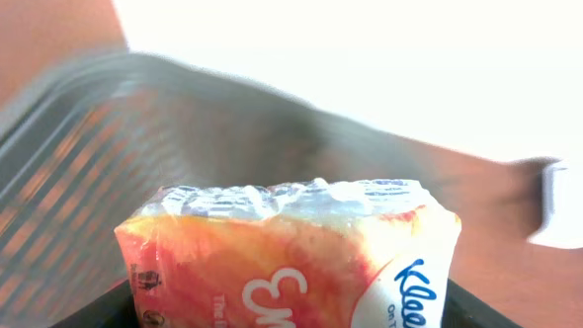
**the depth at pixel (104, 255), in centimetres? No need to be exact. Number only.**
43

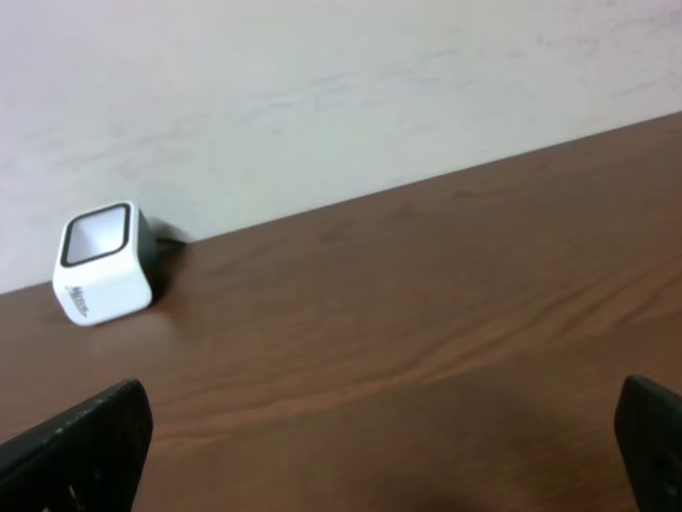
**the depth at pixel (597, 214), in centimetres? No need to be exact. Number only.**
43

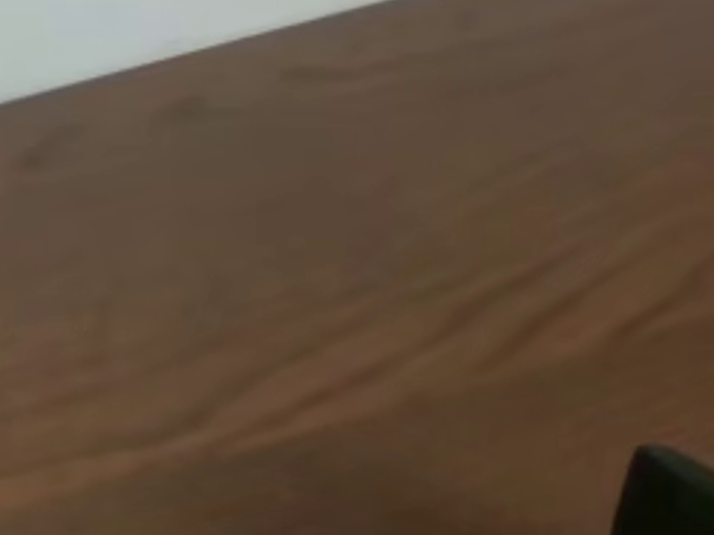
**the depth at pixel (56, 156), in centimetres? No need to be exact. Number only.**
50

